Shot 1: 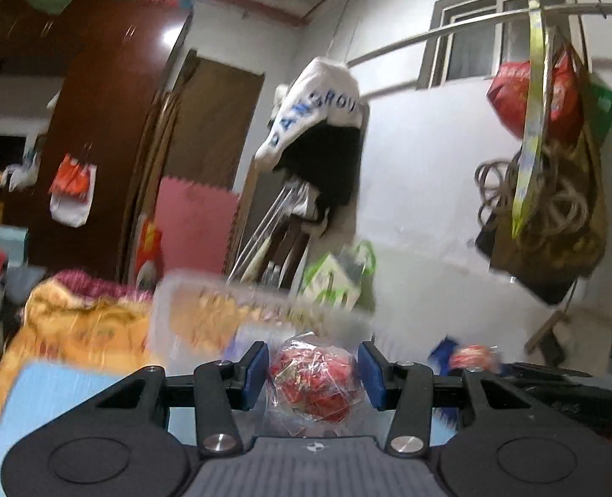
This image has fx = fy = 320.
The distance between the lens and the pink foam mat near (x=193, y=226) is 2.63 metres.
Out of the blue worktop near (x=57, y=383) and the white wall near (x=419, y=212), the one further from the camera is the white wall.
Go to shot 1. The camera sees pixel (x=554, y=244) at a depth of 0.45 metres.
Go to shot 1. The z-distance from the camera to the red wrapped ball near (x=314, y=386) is 0.12 metres.
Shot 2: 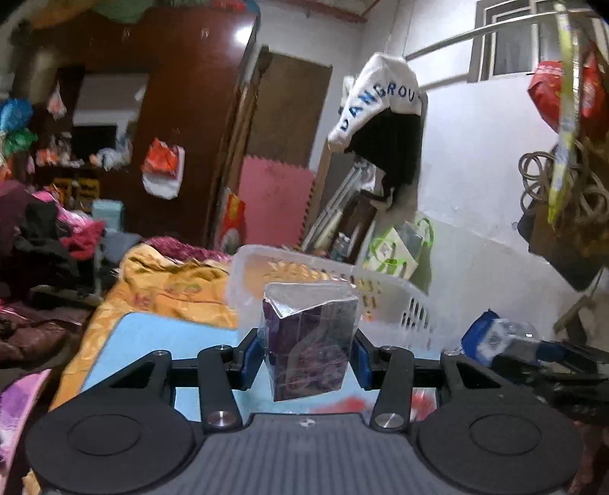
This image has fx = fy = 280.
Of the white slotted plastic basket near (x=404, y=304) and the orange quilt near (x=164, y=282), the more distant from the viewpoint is the orange quilt.
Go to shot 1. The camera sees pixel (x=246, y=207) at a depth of 2.85 metres.
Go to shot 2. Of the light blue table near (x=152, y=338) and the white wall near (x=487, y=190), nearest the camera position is the light blue table.
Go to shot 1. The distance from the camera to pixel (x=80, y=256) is 1.88 metres.
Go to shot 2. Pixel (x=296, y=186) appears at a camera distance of 2.74 metres.
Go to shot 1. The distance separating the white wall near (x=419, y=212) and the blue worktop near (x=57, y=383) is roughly 1.11 metres.
